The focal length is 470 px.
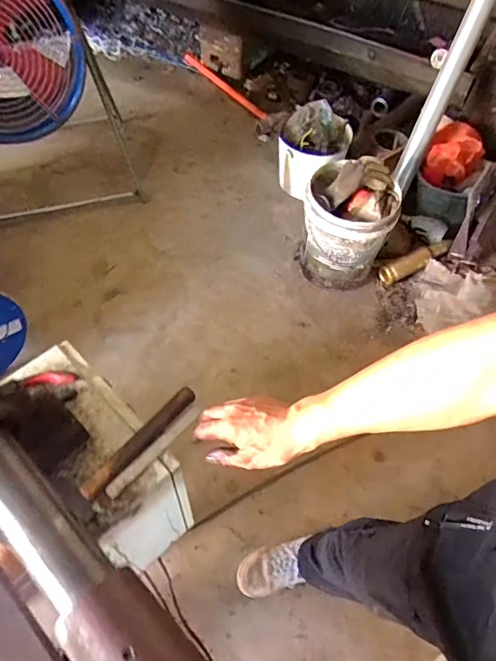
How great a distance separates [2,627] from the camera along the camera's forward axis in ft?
1.715

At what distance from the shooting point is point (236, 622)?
109.3 cm

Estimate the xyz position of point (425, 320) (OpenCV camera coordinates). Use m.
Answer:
(0.593, -0.033, 1.568)

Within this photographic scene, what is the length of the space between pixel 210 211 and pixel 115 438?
128.7 cm

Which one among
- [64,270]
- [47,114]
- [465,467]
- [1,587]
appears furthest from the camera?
[64,270]

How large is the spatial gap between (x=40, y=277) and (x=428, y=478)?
1482 mm

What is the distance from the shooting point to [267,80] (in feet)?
7.336

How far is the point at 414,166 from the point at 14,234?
1477 millimetres

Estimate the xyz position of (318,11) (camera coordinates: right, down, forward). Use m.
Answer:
(0.356, -1.605, 2.352)

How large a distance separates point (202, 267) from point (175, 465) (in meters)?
1.203

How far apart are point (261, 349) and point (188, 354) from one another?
0.239 m

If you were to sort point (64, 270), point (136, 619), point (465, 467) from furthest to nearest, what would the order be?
point (64, 270), point (465, 467), point (136, 619)

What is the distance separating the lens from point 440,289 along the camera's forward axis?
1.536 metres

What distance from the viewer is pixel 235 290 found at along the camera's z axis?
5.590 feet

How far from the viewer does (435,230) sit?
1724mm

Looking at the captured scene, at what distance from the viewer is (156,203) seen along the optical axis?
6.040 feet

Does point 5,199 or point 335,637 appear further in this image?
point 5,199

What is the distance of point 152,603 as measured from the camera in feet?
1.558

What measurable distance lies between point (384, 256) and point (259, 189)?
22.61 inches

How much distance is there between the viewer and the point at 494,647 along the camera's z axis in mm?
463

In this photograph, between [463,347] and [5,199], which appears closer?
[463,347]

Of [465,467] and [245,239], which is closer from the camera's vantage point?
[465,467]

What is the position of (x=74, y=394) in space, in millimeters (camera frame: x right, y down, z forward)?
(-269, 100, 728)
